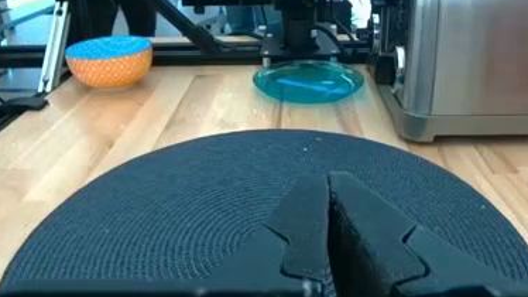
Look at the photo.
How wide does the hand have to open to take the bowl located at (110, 61) (m)? A rough figure will do. ~0.11 m
How far is the bowl located at (110, 61) from me, looking through this camera (m)? A rough figure will do. ~0.63 m
